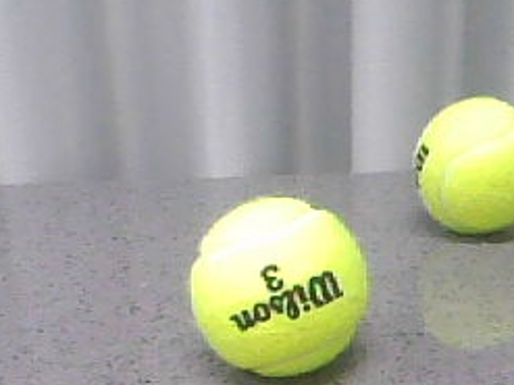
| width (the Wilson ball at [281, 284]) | 6.8 cm |
